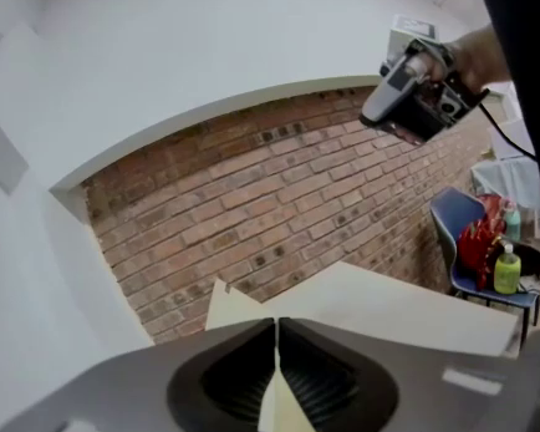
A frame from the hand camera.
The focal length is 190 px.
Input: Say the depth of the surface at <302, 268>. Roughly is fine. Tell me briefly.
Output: About 69 cm.
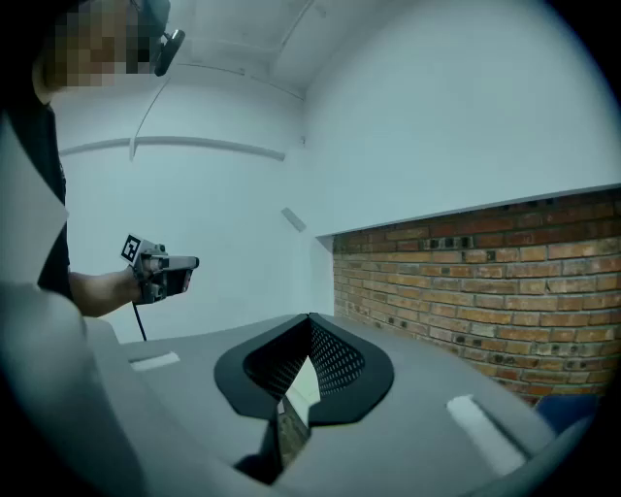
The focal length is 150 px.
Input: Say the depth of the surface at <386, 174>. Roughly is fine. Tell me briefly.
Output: About 58 cm.
